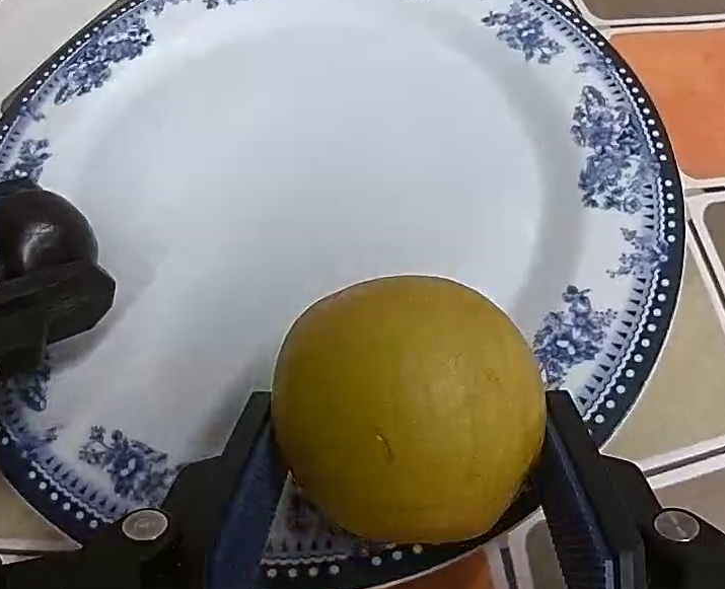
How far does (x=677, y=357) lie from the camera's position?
5.67 inches

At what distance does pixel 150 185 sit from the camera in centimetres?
18.2

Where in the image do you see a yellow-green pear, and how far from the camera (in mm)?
[410, 403], 90 mm

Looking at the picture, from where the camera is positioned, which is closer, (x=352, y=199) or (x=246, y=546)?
(x=246, y=546)

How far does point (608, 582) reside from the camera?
69 millimetres

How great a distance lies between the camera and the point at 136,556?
0.242ft

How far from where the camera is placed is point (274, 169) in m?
0.179

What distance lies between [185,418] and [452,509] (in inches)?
3.12

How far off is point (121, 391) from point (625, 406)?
0.121 m

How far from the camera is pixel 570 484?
0.291 ft

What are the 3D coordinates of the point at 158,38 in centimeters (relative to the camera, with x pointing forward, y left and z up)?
(20.5, 7.6, 9.1)

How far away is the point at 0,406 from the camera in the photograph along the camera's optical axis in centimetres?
14.3

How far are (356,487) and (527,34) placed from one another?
154mm

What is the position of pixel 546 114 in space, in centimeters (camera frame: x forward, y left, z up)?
(17.2, -5.4, 5.2)

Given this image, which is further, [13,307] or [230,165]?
[230,165]

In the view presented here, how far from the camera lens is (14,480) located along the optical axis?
0.132 m

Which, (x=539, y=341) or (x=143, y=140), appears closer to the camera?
(x=539, y=341)

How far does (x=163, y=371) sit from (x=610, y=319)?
4.36 inches
